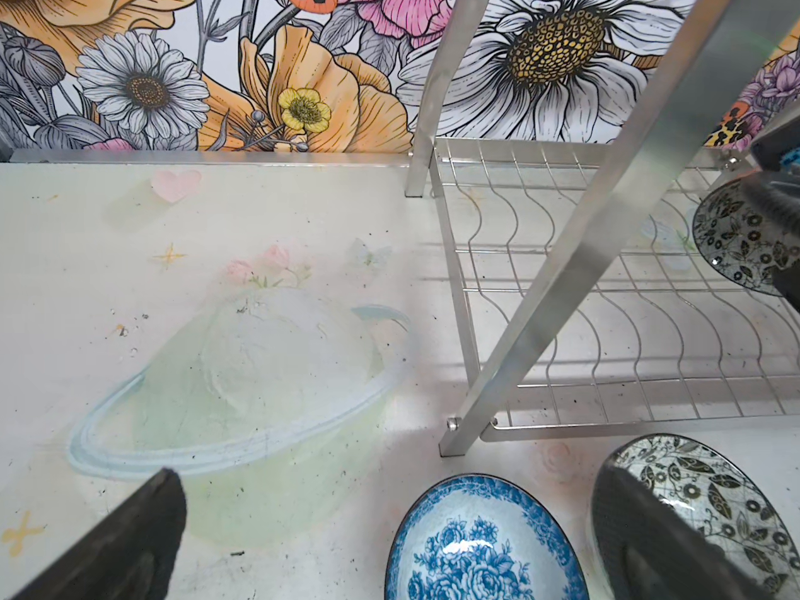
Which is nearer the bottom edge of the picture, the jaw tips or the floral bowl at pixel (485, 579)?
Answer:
the floral bowl at pixel (485, 579)
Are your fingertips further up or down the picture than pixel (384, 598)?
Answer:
up
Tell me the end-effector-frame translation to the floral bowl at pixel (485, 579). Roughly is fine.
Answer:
6 cm to the right, 22 cm down and 10 cm forward
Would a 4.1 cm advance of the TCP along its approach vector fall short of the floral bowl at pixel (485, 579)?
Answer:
yep
